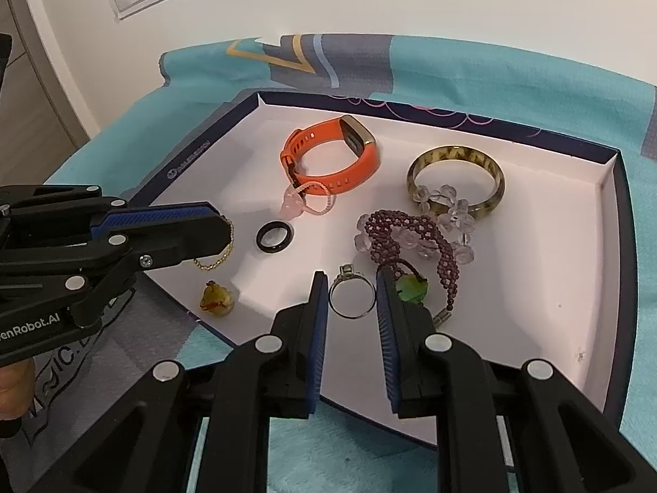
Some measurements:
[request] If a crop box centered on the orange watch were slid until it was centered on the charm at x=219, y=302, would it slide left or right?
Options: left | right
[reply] left
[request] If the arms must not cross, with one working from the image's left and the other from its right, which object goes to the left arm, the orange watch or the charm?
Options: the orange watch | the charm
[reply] the charm
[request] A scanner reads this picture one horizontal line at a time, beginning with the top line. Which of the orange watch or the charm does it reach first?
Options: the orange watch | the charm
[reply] the orange watch
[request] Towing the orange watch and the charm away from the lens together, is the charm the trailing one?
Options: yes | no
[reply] yes
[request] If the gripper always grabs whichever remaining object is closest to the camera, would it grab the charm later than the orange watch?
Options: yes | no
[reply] no
